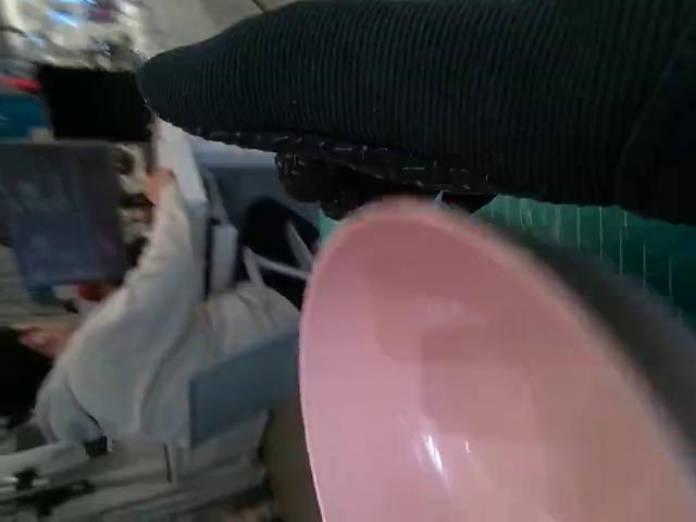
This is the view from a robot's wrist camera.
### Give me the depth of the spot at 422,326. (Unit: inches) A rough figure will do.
6

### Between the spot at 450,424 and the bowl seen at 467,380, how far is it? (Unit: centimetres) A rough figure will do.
2

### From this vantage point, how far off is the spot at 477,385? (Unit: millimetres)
155

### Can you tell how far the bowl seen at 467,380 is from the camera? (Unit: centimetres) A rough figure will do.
16

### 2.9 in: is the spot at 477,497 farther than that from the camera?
yes

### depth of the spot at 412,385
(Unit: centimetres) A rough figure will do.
17

